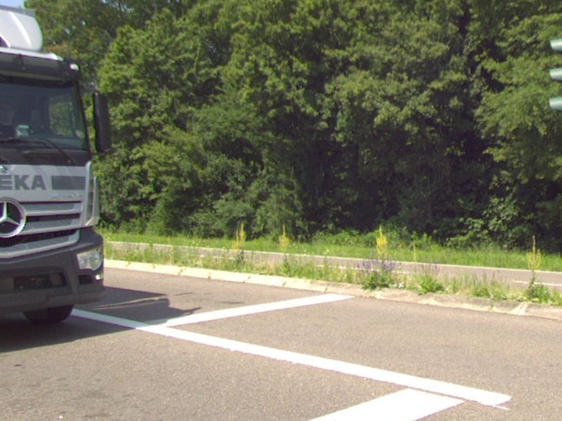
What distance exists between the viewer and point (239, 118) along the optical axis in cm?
3951

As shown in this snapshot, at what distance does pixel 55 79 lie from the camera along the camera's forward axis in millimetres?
8712

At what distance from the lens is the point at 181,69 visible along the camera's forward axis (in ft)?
155

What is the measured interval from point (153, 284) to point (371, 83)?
674 inches

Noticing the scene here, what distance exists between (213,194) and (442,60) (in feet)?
56.3

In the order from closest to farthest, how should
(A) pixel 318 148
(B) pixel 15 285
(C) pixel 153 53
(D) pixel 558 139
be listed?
1. (B) pixel 15 285
2. (D) pixel 558 139
3. (A) pixel 318 148
4. (C) pixel 153 53

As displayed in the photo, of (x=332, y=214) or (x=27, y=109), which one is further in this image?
(x=332, y=214)

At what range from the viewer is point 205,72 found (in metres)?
47.0

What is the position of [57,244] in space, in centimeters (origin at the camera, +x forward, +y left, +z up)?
(845, 241, -35)

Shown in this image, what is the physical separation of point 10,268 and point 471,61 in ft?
81.6

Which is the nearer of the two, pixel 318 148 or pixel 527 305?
pixel 527 305

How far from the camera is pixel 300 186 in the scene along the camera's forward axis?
111 feet

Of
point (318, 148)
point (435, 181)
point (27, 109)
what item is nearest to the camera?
point (27, 109)

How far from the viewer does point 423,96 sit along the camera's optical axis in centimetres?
2722

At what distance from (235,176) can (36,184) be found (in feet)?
100

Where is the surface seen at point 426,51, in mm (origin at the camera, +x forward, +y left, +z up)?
(26561, -5373, 5687)

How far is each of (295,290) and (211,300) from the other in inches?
59.4

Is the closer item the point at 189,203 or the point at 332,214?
the point at 332,214

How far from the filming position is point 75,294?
8.53 m

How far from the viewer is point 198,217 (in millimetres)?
39580

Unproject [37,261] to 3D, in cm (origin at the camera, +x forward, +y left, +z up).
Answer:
(832, 257, -53)

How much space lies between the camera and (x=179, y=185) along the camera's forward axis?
39.3 m

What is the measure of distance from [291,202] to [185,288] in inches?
846
